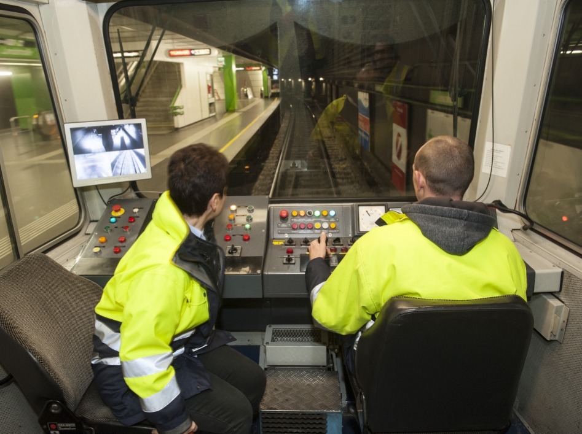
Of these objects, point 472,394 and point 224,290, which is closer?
point 472,394

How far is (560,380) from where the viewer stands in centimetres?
162

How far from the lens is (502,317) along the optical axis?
3.09 ft

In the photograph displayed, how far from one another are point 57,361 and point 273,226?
3.91 ft

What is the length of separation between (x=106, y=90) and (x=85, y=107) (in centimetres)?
15

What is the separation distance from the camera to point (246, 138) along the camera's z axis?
4594mm

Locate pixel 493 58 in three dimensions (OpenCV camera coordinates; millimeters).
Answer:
(1048, -822, 1986)

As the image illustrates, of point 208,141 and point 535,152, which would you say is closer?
point 535,152

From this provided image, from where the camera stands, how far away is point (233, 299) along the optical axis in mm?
2342

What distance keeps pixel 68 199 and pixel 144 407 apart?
172cm

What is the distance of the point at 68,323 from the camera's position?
53.1 inches

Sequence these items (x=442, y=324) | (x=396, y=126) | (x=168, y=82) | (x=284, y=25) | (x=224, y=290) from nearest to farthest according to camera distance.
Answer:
1. (x=442, y=324)
2. (x=224, y=290)
3. (x=284, y=25)
4. (x=396, y=126)
5. (x=168, y=82)

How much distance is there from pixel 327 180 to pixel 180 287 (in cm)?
154

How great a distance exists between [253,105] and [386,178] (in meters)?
5.27

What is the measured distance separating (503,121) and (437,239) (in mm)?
1302

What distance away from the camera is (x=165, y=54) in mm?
2395

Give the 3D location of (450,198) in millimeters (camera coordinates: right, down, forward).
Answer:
(486, -56, 1173)

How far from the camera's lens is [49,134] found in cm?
220

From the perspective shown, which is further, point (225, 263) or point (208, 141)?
point (208, 141)

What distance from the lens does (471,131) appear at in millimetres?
2188

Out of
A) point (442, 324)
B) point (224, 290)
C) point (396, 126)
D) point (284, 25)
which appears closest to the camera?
point (442, 324)

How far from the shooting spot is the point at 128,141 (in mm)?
2154

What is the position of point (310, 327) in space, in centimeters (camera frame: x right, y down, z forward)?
(11, 60, 208)
